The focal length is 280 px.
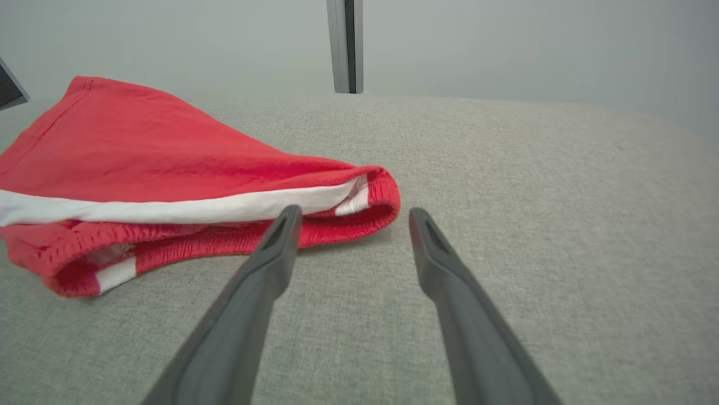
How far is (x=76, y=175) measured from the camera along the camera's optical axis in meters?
0.186

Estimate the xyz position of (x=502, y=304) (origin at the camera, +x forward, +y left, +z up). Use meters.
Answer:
(0.137, -0.072, -0.053)

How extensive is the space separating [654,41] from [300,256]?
0.792 metres

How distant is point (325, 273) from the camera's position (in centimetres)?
15.2

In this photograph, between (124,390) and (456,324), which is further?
(124,390)

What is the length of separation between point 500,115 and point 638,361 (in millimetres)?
248

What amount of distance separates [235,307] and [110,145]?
0.223 metres

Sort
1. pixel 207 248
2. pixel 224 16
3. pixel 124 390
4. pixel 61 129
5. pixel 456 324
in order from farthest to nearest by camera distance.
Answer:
1. pixel 224 16
2. pixel 61 129
3. pixel 207 248
4. pixel 124 390
5. pixel 456 324

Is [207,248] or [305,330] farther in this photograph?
[207,248]

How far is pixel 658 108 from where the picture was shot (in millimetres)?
574

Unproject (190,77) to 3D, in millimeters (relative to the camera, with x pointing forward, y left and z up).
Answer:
(697, 432, 314)

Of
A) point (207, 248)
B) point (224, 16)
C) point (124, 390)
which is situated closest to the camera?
point (124, 390)

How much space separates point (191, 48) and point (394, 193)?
742 millimetres

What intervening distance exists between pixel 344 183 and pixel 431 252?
0.077 meters

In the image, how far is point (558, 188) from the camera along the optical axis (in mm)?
199

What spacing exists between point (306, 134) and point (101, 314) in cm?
19.8

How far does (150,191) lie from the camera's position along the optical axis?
0.174 metres

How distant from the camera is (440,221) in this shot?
176 millimetres

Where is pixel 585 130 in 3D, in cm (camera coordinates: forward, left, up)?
(27.0, -22.9, 6.9)

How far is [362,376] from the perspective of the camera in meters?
0.117

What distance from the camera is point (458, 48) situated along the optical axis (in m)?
0.579

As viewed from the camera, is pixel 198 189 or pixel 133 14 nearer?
pixel 198 189

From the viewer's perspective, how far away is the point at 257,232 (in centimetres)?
16.7
